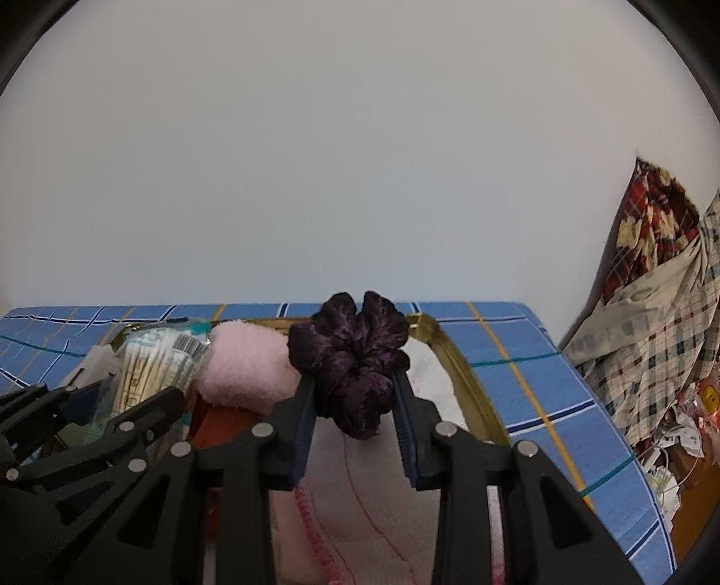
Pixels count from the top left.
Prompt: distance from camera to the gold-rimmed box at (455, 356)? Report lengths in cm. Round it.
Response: 19 cm

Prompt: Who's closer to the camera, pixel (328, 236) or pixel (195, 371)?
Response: pixel (195, 371)

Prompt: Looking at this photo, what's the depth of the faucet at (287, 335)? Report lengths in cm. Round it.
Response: faucet not visible

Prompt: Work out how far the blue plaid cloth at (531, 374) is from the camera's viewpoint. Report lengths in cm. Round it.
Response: 24 cm

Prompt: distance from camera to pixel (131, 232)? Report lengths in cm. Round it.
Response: 28 cm

